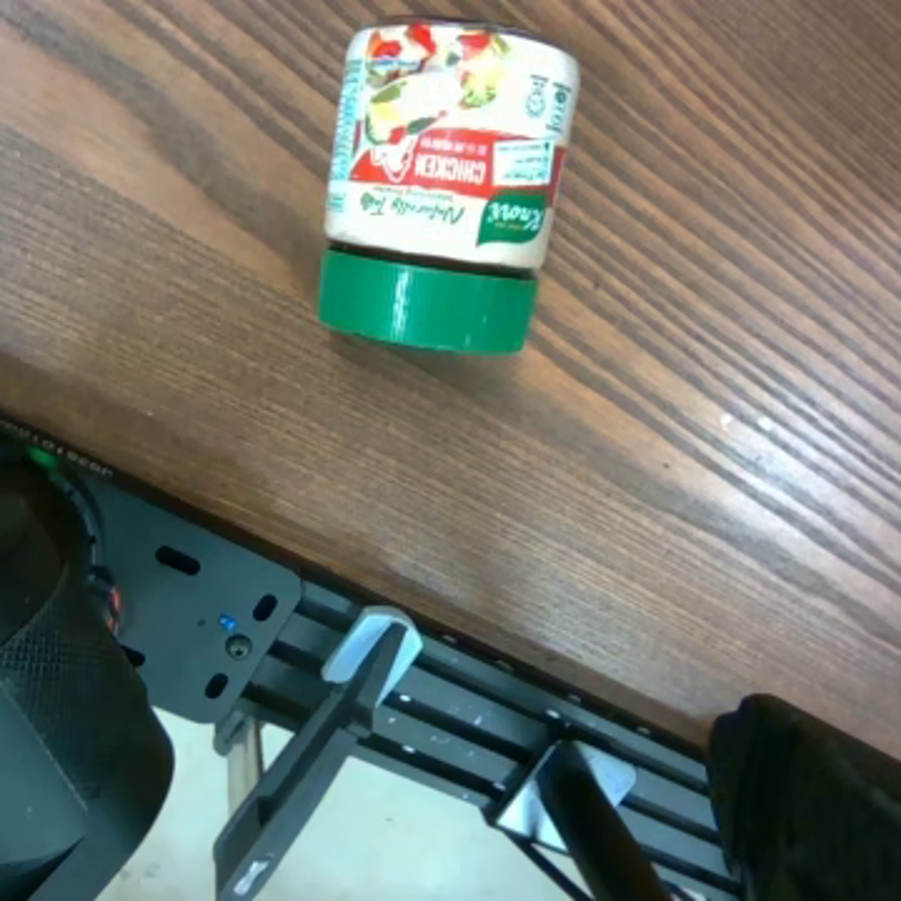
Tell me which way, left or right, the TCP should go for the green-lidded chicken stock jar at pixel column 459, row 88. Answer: Right
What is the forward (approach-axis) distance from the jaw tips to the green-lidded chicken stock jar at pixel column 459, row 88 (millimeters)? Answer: 156 millimeters
